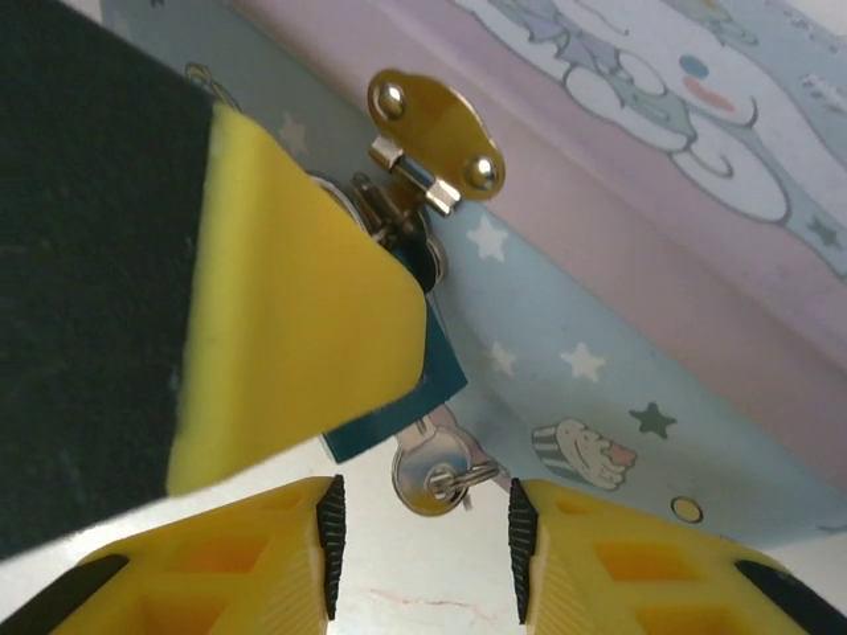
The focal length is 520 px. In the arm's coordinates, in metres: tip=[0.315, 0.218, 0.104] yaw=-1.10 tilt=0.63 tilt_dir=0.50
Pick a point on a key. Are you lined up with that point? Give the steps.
Key: pixel (437, 480)
Where the gripper would land if it went straight down: (428, 491)
Offset right in the picture ≈ 0.002 m
Offset up in the picture ≈ 0.002 m
Picture right, in the arm's axes = (cos(yaw), sin(yaw)) = (cos(-1.10), sin(-1.10)) = (0.454, -0.891)
Picture up, in the arm's axes = (-sin(yaw), cos(yaw)) = (0.891, 0.454)
Move = offset right × picture right + offset up × picture up = 0.002 × (0.454, -0.891) + 0.002 × (0.891, 0.454) = (0.003, -0.001) m
Goal = tip + move = (0.315, 0.218) + (0.003, -0.001) = (0.318, 0.217) m
Distance to move = √(0.003² + (-0.001)²) = 0.003 m
Lined up (within 0.02 m)? 0.003 < 0.02, so yes
